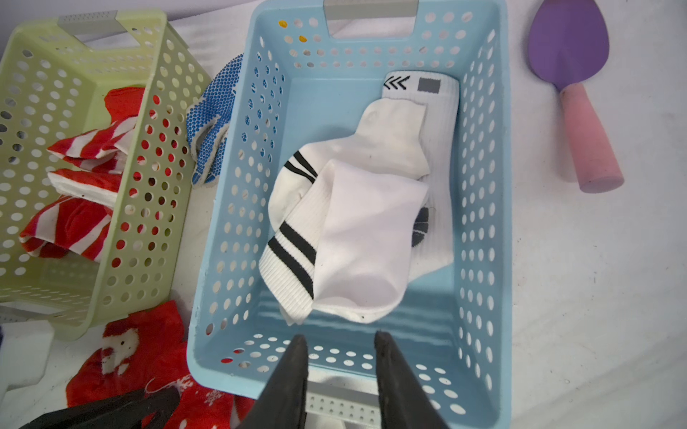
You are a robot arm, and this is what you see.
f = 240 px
To line the gripper up with the white sock @ (433,90) in its own frame, it must move 80 mm up.
From the current fingertip position, the blue basket @ (311,78) is reached by moving 36 mm left, 90 mm up and 258 mm forward.
In the end effector frame, the vertical misalignment between the approach axis and the pink handle @ (599,174) is 25 mm up.
Measured left/right from the fingertips, the pink handle @ (599,174) sits 207 mm right.
The along-axis distance from the fingertips to the white sock @ (433,90) works out to 211 mm.
